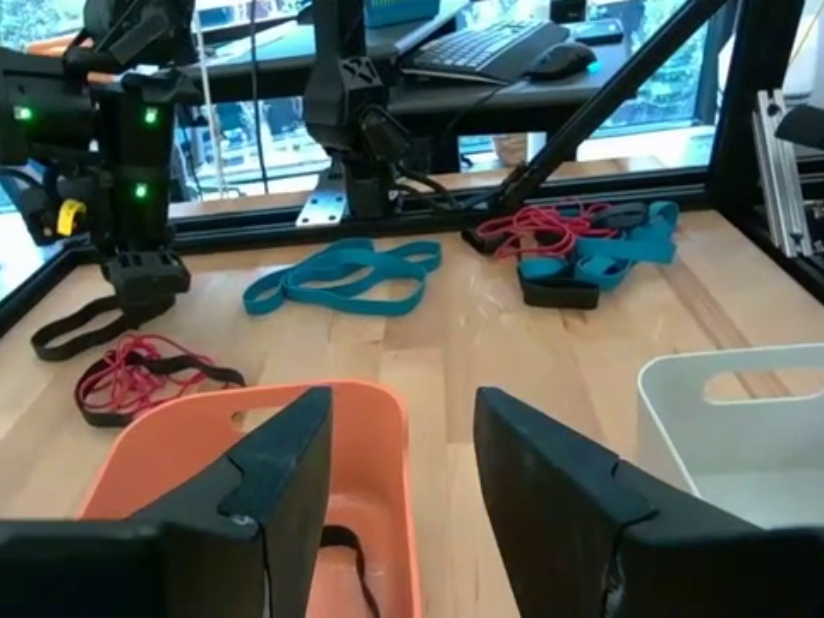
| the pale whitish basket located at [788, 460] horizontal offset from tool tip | Right by 21.5 centimeters. |
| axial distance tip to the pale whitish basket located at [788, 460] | 14.8 centimeters. |
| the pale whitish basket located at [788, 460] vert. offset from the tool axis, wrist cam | Down by 11.5 centimeters. |
